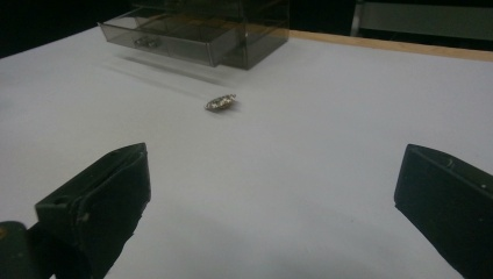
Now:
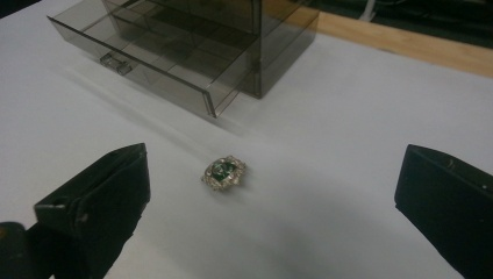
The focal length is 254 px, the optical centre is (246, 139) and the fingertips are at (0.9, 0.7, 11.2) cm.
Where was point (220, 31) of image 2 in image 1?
[217, 22]
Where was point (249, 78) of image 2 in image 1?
[238, 52]
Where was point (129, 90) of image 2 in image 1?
[152, 71]
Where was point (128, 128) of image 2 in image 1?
[150, 90]
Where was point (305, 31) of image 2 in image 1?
[279, 29]
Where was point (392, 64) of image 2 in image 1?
[345, 50]
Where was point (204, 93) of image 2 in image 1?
[206, 44]
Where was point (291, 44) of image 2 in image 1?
[269, 34]
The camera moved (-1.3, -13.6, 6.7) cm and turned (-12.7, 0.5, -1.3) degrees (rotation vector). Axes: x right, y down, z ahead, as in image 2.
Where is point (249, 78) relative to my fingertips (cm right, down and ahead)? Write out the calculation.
In image 1: (238, 52)
Lens distortion: small
With the camera's turn undone = (238, 52) rotated by (12.7, -0.5, 1.3) degrees = (238, -18)
Parallax in y = -18 − 78 = -96 px
Pixels from centre = -18 − 139 = -157 px
Depth = (focal length × move down − pixels from centre × move ahead) ÷ parallax = (254 × (-13.6) − (-157) × 6.7) ÷ (-96) = (-3454.4 − (-1051.9)) ÷ (-96) = -2402.5 ÷ (-96) = 25.0 cm
Right of the camera = (x − centre x) × depth ÷ focal length = (249 − 246) × 25.0 ÷ 254 = 0.3 cm
Down from the camera = (y − centre y) × depth ÷ focal length = (78 − 139) × 25.0 ÷ 254 = -6.0 cm
From the fingertips = (right, down, depth) − fingertips = (0.3, -6.0, 25.0) − (0.9, 0.7, 11.2) = (-0.6, -6.7, 13.8) cm
Between the fingers? no
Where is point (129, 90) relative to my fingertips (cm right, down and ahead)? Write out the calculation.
In image 1: (152, 71)
Lens distortion: small
With the camera's turn undone = (152, 71) rotated by (12.7, -0.5, 1.3) degrees = (143, 3)
Parallax in y = 3 − 90 = -87 px
Pixels from centre = 3 − 139 = -136 px
Depth = (focal length × move down − pixels from centre × move ahead) ÷ parallax = (254 × (-13.6) − (-136) × 6.7) ÷ (-87) = (-3454.4 − (-911.2)) ÷ (-87) = -2543.2 ÷ (-87) = 29.2 cm
Right of the camera = (x − centre x) × depth ÷ focal length = (129 − 246) × 29.2 ÷ 254 = -13.5 cm
Down from the camera = (y − centre y) × depth ÷ focal length = (90 − 139) × 29.2 ÷ 254 = -5.6 cm
From the fingertips = (right, down, depth) − fingertips = (-13.5, -5.6, 29.2) − (0.9, 0.7, 11.2) = (-14.4, -6.3, 18.0) cm
Between the fingers? no
